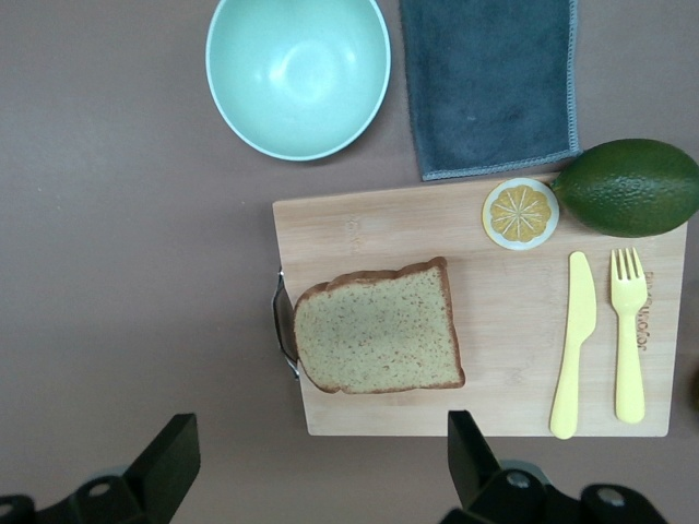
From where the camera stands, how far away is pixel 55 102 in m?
0.384

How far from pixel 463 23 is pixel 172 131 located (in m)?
0.259

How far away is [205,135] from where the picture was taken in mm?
371

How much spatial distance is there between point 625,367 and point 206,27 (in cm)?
45.1

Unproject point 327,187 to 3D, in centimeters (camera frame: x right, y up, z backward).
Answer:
(-2.2, 6.6, -36.9)

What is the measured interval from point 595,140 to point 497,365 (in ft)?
0.665

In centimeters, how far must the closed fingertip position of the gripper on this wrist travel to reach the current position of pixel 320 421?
27.8

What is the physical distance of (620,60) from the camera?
1.009ft

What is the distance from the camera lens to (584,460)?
0.395m

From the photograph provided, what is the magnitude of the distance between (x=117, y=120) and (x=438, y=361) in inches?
14.13

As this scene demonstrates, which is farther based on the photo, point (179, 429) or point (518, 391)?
point (518, 391)

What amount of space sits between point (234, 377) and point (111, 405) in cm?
15.8

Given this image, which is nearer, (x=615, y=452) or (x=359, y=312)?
(x=359, y=312)

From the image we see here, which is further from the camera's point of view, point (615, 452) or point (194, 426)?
point (615, 452)

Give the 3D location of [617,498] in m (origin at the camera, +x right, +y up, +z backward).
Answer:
(0.059, -0.052, -0.092)

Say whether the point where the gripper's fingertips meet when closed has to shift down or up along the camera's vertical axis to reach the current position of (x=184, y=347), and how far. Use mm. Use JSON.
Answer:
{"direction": "down", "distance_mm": 27}

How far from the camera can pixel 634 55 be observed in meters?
0.306

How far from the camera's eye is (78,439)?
49.2cm

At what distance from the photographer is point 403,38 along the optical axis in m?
0.324

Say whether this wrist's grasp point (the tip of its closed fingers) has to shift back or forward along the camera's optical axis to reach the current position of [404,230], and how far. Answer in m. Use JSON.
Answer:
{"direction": "forward", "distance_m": 0.193}

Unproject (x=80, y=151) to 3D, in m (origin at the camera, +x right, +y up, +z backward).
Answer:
(-0.255, 0.105, -0.393)

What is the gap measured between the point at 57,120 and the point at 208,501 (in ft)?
1.422

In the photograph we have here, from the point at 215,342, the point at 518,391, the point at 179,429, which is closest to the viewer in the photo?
the point at 179,429

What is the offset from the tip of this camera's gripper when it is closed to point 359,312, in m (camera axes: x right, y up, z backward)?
(0.017, 0.017, -0.200)

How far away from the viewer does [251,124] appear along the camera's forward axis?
1.072 ft

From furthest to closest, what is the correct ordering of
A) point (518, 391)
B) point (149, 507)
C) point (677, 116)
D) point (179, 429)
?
point (518, 391) > point (677, 116) > point (179, 429) > point (149, 507)

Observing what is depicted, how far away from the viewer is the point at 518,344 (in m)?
0.369
